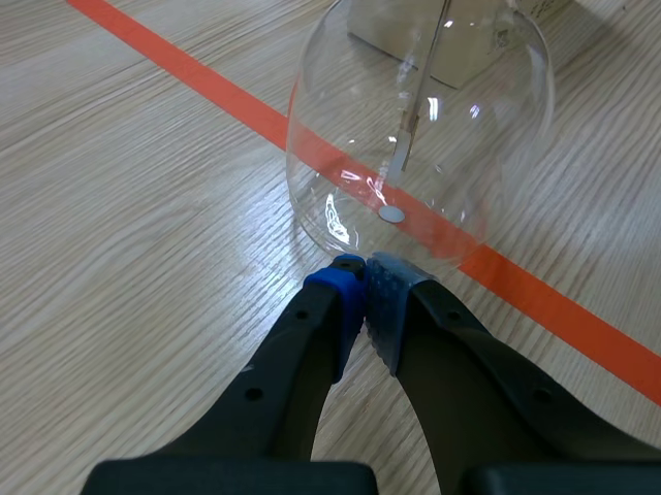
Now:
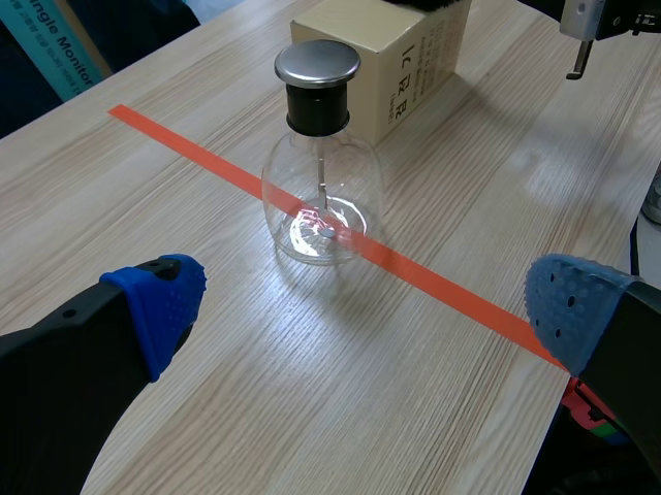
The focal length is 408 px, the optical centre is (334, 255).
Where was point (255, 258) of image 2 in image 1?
[256, 245]
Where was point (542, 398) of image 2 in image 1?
out of view
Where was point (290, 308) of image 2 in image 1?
hidden
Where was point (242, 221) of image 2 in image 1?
[237, 175]
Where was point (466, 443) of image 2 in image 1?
out of view
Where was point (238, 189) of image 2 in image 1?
[235, 121]
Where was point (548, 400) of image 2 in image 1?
out of view
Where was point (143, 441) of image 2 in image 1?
out of view
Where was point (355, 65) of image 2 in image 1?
out of view
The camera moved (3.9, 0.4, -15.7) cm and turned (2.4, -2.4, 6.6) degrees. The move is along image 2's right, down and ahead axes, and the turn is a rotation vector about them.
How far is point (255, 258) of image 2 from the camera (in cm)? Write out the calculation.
In image 1: (256, 245)
Lens distortion: small
Without the rotation = (256, 245) rotated by (-2.4, 2.4, -6.6) degrees = (274, 270)
Shift in x = 274 - 255 = 19 px
Pixels from centre = 274 - 334 = -60 px
Depth = (focal length * move right - pixels from centre * move ahead) / shift = (408 * 3.9 - (-60) * (-15.7)) / 19 = (1591.2 - 942) / 19 = 649.2 / 19 = 34.2 cm
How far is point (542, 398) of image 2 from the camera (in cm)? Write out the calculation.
In image 1: out of view, so can't triangulate
Depth by eye ~ 26.4 cm
